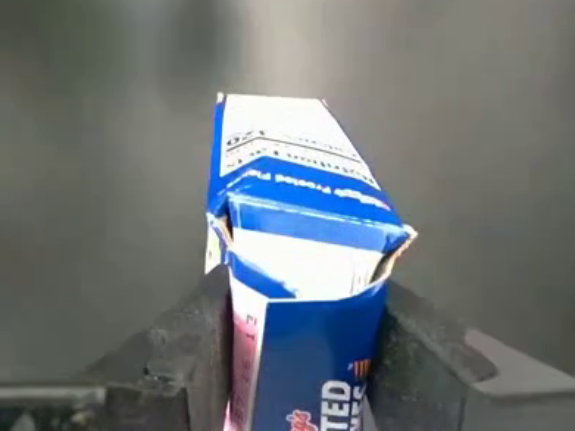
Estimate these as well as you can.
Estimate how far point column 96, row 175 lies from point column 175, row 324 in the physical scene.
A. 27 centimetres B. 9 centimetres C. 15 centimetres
A.
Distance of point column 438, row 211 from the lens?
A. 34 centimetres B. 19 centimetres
A.
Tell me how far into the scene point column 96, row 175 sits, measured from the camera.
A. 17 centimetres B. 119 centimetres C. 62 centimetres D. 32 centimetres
D.
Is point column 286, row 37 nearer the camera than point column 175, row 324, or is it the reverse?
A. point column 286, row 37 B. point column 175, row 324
B.
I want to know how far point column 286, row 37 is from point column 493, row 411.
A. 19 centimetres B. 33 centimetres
B.
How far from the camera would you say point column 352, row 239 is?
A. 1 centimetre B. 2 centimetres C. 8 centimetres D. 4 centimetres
C.
